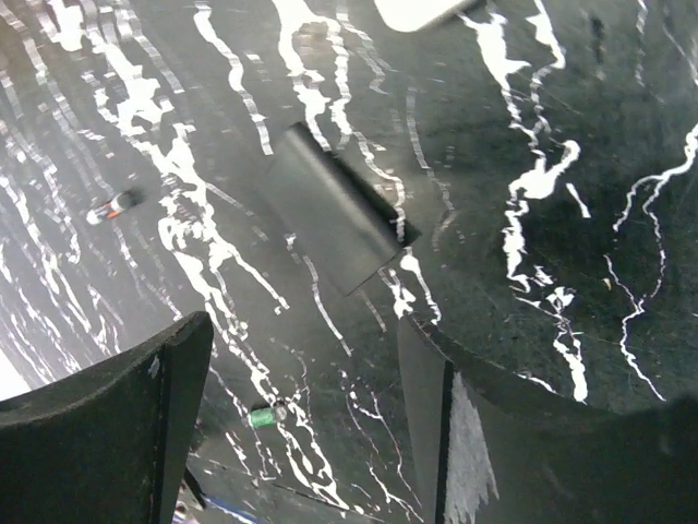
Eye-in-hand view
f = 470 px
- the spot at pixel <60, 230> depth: 34.1 cm
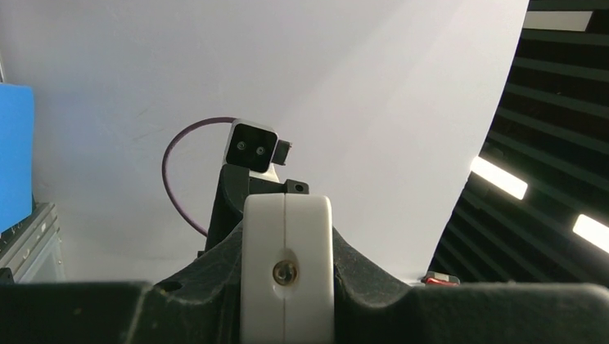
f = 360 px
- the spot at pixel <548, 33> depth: 217.2 cm
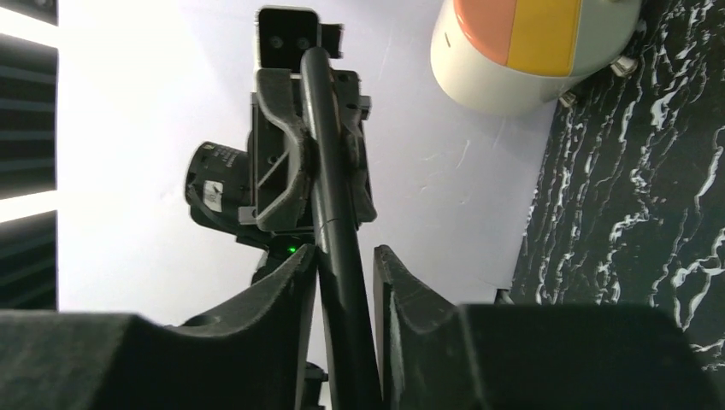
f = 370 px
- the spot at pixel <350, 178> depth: 14.7 cm
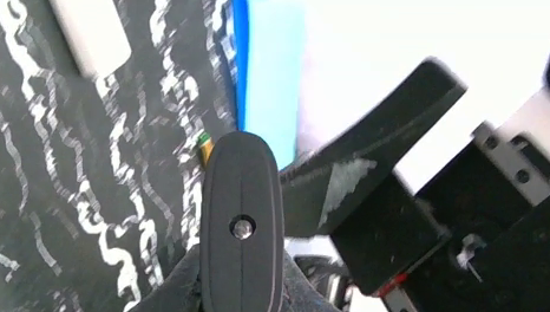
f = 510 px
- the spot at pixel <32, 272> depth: 34.1 cm
